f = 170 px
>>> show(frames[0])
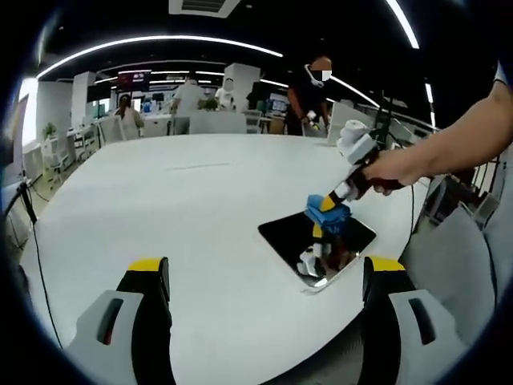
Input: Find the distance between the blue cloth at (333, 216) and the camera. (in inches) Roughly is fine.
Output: roughly 13 inches
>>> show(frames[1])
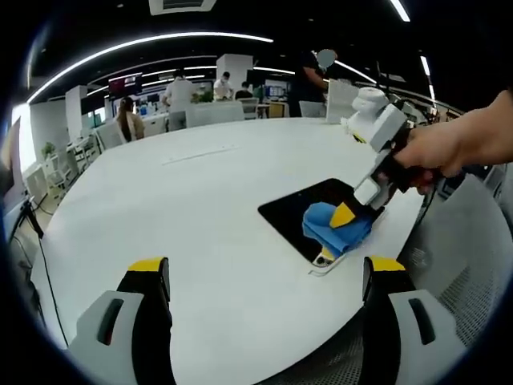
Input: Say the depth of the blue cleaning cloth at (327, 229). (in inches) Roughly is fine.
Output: roughly 9 inches
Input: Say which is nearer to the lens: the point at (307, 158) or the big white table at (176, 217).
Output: the big white table at (176, 217)
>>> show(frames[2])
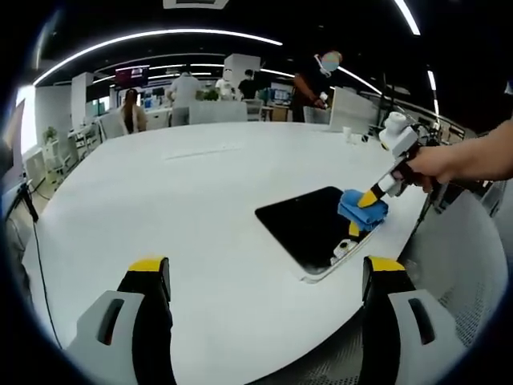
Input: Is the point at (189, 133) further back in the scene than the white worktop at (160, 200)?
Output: yes
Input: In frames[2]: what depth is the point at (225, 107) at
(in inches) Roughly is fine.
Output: roughly 48 inches
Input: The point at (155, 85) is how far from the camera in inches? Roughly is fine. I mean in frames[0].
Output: roughly 183 inches
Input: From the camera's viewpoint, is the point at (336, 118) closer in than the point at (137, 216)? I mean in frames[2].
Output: no
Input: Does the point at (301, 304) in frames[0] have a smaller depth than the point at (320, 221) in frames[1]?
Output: yes
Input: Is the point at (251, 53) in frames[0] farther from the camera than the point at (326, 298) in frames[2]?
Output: yes
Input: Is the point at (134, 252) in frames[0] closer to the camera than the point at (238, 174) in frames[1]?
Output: yes
